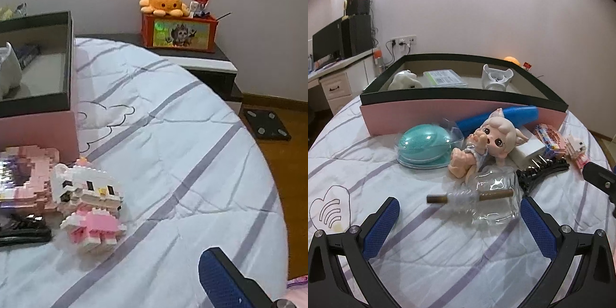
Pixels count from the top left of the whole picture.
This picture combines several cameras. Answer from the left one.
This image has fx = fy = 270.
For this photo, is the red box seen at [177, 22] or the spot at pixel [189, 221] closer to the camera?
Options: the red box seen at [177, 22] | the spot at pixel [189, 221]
the spot at pixel [189, 221]
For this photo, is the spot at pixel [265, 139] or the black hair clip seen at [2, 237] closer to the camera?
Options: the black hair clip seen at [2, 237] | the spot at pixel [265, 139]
the black hair clip seen at [2, 237]
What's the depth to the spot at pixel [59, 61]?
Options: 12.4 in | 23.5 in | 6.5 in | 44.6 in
12.4 in
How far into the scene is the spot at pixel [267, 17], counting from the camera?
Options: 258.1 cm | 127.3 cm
127.3 cm
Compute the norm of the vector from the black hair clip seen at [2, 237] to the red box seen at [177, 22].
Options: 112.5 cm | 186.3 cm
112.5 cm
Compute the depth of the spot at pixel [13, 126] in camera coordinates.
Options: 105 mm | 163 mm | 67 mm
163 mm
